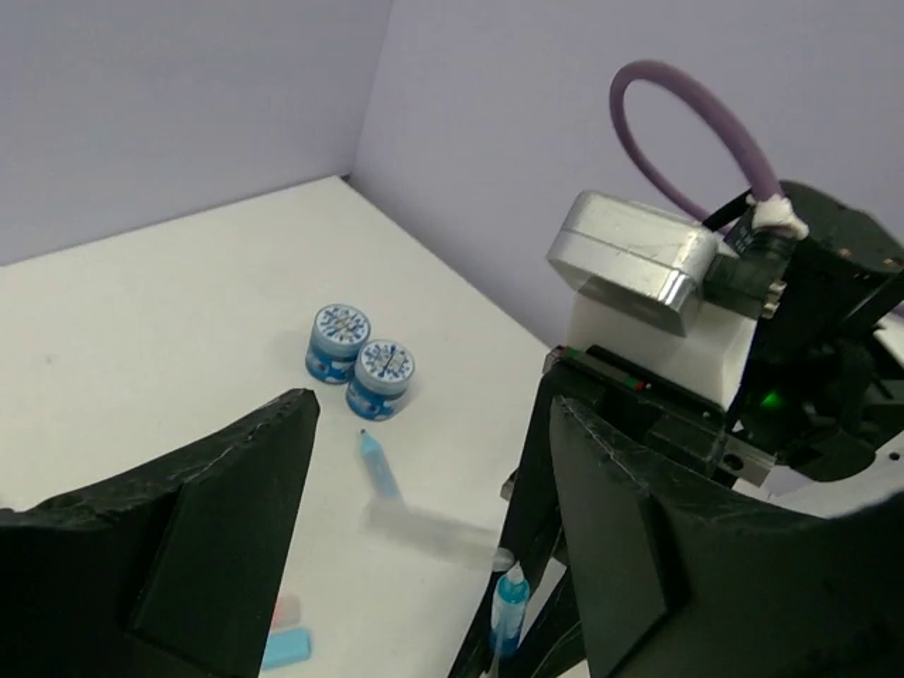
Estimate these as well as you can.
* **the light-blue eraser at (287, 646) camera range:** 43.8 cm
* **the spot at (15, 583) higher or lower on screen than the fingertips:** lower
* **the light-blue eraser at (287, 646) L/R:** left
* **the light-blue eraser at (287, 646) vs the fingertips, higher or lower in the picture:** lower
